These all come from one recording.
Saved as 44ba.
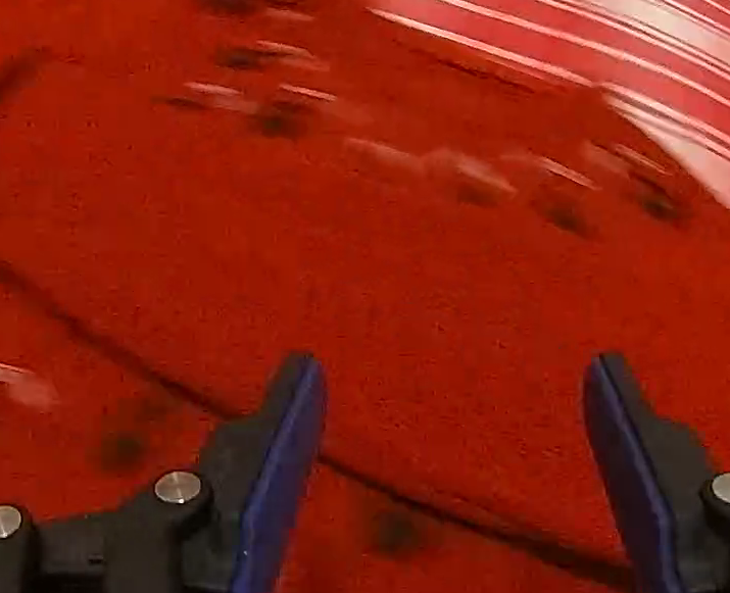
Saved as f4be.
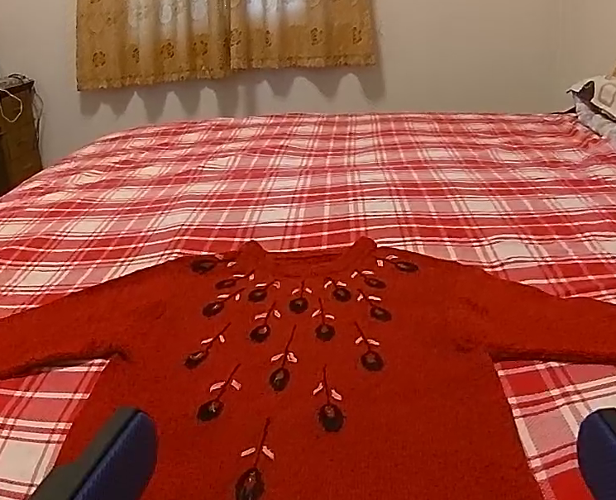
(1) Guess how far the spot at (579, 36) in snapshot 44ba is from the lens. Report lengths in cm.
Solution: 36.3 centimetres
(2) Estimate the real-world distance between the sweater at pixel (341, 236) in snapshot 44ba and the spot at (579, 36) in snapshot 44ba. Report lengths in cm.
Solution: 24.2 centimetres
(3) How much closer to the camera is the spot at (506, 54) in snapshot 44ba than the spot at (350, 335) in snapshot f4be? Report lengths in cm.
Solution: 14.9 centimetres
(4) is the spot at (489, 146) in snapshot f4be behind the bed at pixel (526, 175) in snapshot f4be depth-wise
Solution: Yes
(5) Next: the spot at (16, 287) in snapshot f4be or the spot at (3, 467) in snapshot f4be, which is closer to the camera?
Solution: The spot at (3, 467) in snapshot f4be
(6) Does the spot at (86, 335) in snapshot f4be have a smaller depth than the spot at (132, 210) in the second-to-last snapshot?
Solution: No
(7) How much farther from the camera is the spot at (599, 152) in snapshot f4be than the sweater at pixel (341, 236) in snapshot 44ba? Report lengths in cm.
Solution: 81.8 centimetres
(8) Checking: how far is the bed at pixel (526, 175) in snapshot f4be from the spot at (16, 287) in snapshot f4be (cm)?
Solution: 92.1 centimetres
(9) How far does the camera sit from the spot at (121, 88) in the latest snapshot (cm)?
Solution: 244.0 centimetres
